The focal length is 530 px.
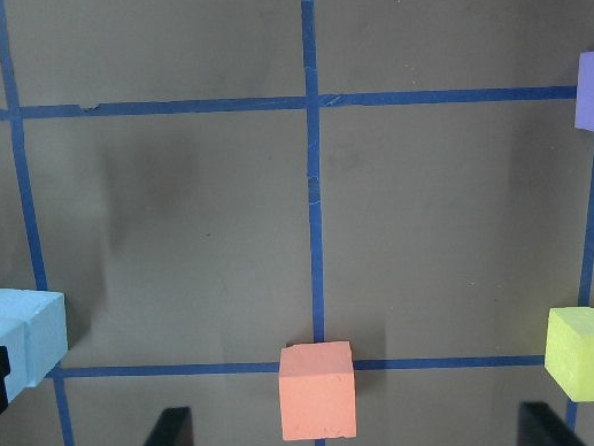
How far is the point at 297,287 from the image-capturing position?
18.68 inches

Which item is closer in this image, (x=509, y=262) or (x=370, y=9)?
(x=370, y=9)

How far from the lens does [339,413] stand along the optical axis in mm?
437

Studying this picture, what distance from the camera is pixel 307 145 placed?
1.448ft

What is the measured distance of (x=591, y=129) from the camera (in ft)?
1.31

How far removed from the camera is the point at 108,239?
0.47 m

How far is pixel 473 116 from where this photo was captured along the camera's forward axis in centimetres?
43.0

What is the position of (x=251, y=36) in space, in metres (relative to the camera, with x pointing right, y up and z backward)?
(-0.036, 0.147, -0.421)

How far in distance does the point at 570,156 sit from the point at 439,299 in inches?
6.37

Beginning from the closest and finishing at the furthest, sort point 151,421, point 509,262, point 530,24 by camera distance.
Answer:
point 530,24
point 509,262
point 151,421

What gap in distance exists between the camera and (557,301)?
46.8 cm

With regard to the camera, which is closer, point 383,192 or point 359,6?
point 359,6

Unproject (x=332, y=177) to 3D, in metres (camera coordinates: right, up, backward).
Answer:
(0.030, 0.038, -0.447)

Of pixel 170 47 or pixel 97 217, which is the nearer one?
pixel 170 47

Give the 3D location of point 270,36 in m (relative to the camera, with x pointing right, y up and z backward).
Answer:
(-0.021, 0.147, -0.421)

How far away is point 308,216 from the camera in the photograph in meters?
0.46

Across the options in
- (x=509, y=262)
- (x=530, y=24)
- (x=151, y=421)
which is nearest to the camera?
(x=530, y=24)

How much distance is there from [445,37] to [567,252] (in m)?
0.21

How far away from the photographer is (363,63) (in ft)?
1.39

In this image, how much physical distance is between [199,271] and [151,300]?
0.173 ft

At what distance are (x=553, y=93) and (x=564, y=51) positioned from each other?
0.03m

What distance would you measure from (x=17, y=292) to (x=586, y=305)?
503 mm

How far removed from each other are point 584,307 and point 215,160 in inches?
13.69
